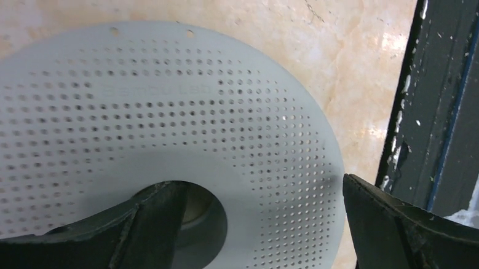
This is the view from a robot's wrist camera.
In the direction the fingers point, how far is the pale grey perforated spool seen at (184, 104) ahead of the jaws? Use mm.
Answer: 10 millimeters
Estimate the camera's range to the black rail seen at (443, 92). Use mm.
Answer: 247 millimeters
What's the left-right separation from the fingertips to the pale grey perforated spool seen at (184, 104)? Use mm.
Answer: 36 millimeters left
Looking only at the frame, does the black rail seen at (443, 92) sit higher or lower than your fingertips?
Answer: higher
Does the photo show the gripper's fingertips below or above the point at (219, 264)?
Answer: above
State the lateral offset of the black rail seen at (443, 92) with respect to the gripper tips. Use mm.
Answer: 167 millimeters right
